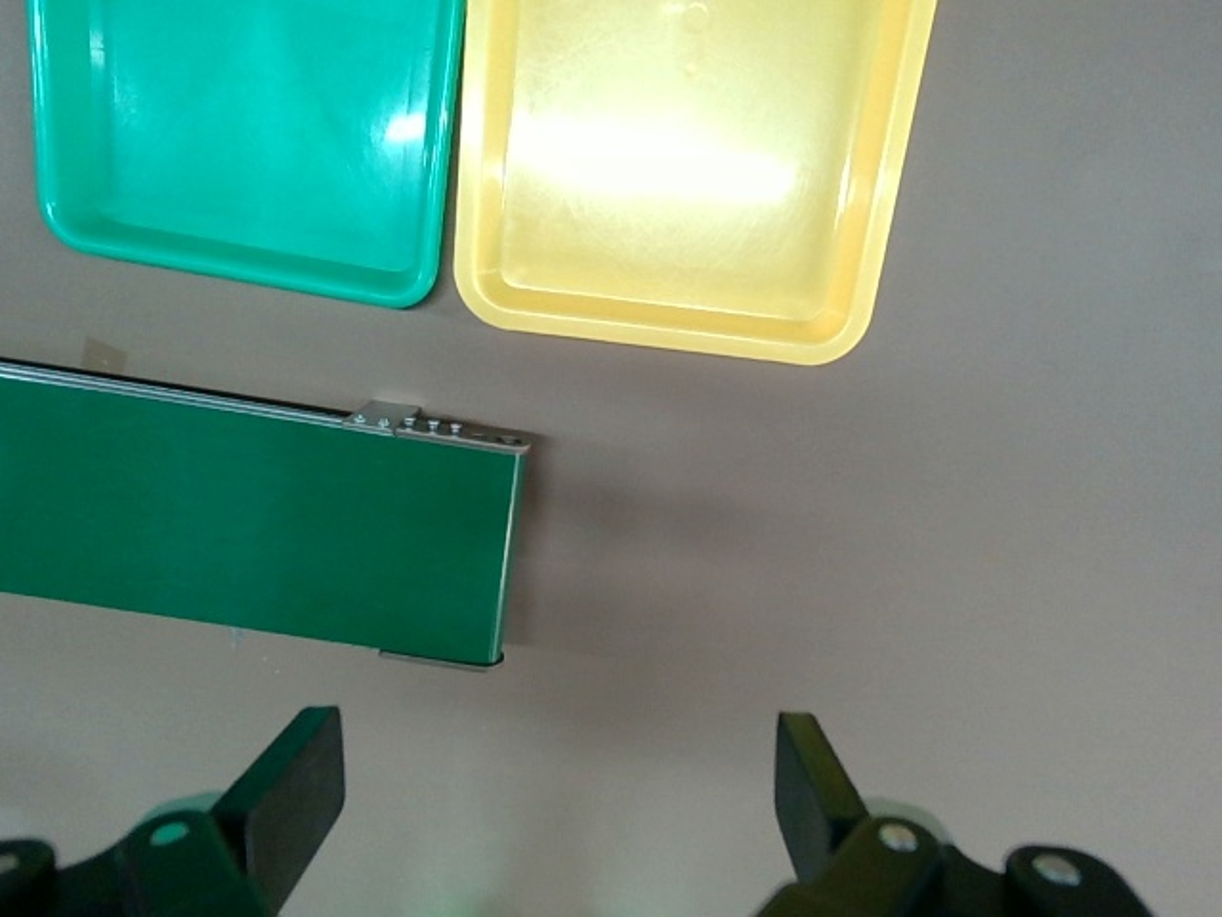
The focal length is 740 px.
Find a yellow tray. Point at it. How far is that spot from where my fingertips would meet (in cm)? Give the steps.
Where the fingertips would meet: pixel (567, 731), depth ≈ 16.4 cm
Yellow tray: pixel (680, 167), depth ≈ 46.7 cm
Ahead = object depth − fingertip depth = 46.7 − 16.4 = 30.3 cm
Right of the fingertips ≈ 5.2 cm
Down from the fingertips ≈ -24.6 cm
Straight-line distance = √(ahead² + right² + down²) = √(30.3² + 5.2² + (-24.6)²) = 39.4 cm
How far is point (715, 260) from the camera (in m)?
0.484
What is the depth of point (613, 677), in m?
0.576
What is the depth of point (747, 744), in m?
0.590
